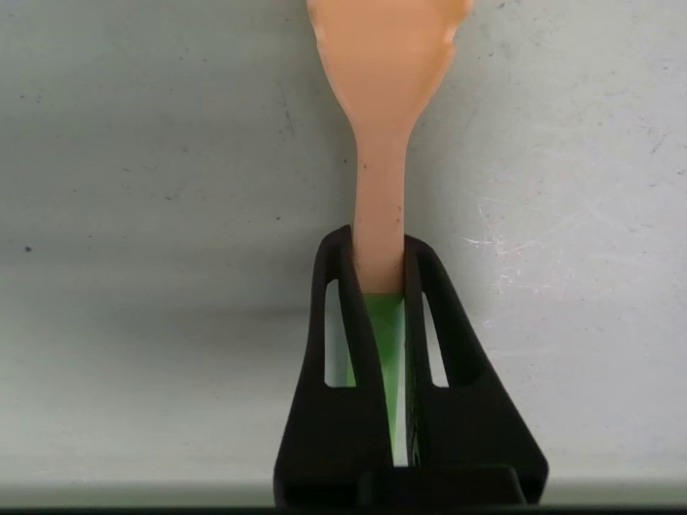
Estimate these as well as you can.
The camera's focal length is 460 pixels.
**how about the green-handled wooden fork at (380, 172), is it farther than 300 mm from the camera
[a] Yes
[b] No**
b

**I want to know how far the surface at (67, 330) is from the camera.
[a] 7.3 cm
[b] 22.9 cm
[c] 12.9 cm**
c

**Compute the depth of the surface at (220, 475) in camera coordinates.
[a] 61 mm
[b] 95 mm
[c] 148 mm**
c

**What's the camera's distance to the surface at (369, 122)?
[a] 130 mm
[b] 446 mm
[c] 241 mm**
a

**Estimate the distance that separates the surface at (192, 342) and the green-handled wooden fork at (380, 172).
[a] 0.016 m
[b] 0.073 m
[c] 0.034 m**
b

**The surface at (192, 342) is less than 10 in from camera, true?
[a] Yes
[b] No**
a

